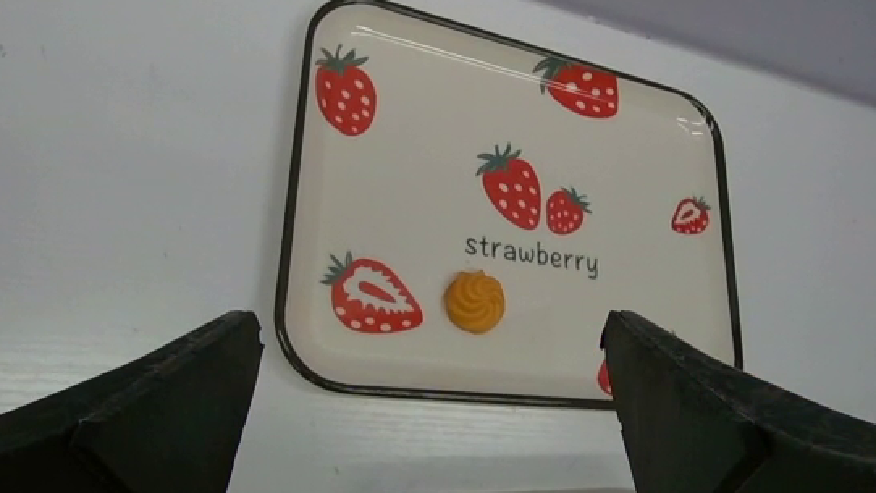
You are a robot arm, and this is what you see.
Tell me where the loose cookie is, measured from the fingertips: x, y, z in inches, camera axes x right, y down, z forward. Answer: (0.7, 0.6, 10.1)
